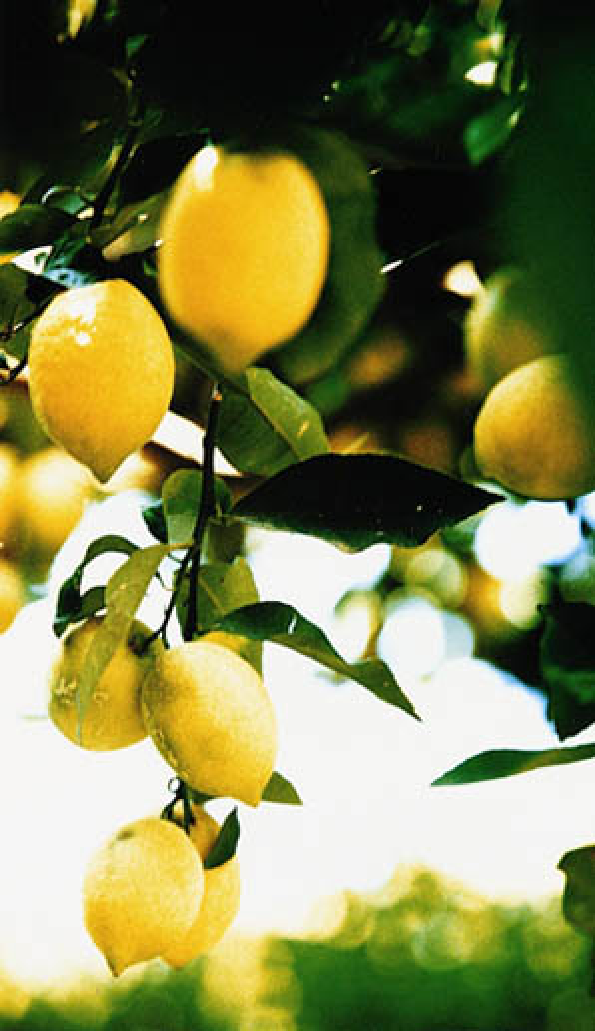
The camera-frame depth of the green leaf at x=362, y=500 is 813 millimetres.
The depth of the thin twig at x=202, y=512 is 880 millimetres.
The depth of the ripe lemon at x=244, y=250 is 675 millimetres.
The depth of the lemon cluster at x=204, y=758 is 798 millimetres.
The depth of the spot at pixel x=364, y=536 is 809 millimetres.
